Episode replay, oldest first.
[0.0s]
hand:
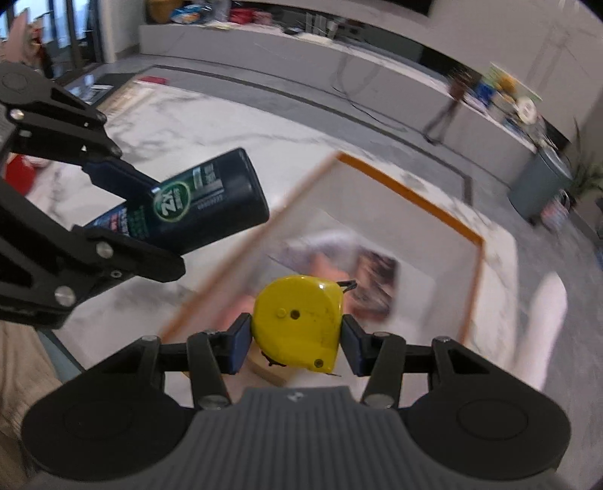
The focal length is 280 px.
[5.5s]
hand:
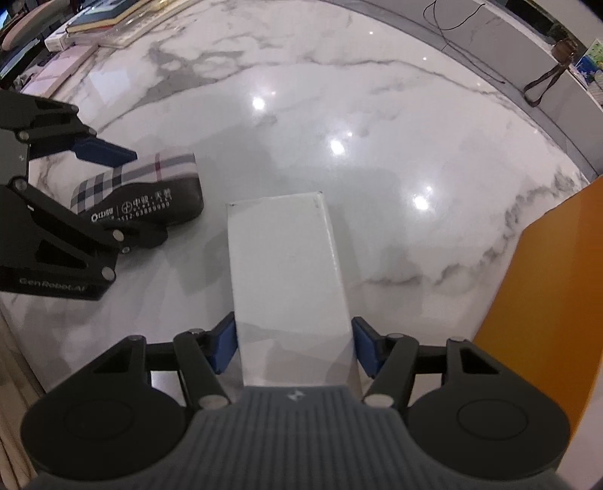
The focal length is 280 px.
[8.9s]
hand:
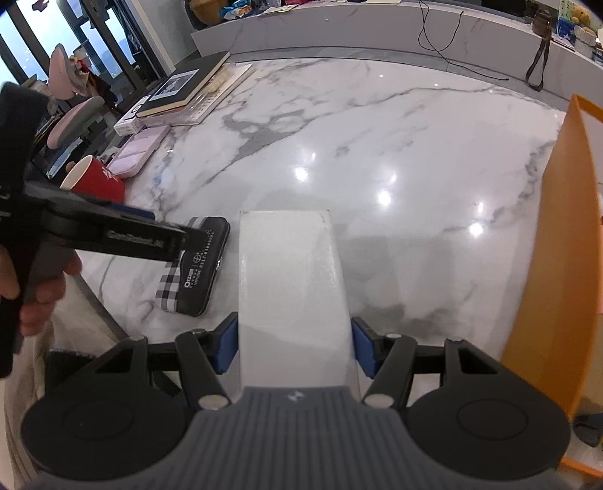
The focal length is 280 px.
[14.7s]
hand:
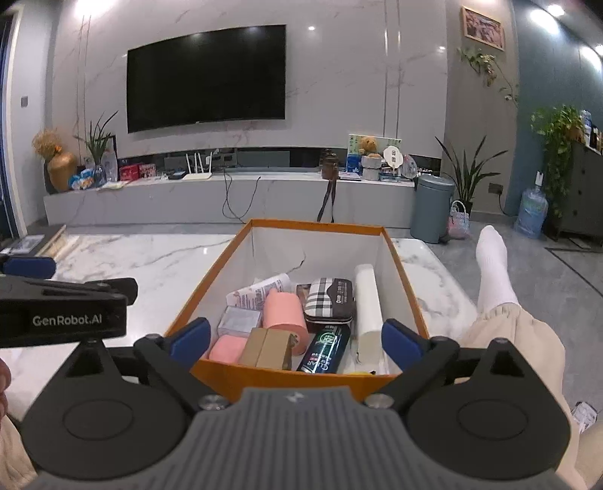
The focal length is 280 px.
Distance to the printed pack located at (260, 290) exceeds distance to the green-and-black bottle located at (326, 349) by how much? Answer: about 83 millimeters
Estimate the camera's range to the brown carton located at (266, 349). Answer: about 270 millimeters
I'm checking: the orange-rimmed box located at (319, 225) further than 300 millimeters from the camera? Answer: yes
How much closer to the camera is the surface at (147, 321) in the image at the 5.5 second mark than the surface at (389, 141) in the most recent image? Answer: 1643 millimeters
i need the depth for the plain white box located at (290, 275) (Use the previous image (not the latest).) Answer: about 138 millimeters
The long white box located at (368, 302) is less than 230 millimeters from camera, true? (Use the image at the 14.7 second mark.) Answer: no
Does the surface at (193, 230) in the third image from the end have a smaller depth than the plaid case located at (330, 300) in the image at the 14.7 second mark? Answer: yes
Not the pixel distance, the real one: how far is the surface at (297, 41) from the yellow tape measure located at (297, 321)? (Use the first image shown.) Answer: about 1765 millimeters
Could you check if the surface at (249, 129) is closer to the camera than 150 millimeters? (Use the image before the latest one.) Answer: no
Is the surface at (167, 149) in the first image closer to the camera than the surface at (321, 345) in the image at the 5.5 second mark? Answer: no
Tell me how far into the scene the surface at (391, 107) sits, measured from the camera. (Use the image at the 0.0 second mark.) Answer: about 1413 millimeters
